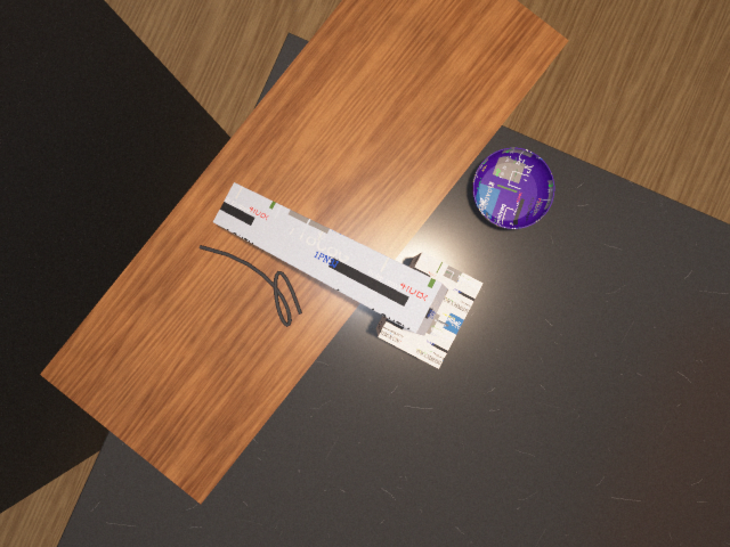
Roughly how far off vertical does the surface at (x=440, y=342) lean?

90 degrees

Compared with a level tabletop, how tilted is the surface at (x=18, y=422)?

90 degrees

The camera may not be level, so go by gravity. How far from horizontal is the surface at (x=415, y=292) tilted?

22 degrees

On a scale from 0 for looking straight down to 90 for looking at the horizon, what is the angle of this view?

1 degree

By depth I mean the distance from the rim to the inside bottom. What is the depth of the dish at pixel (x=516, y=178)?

1.8 cm

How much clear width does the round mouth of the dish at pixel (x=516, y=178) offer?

8.7 cm

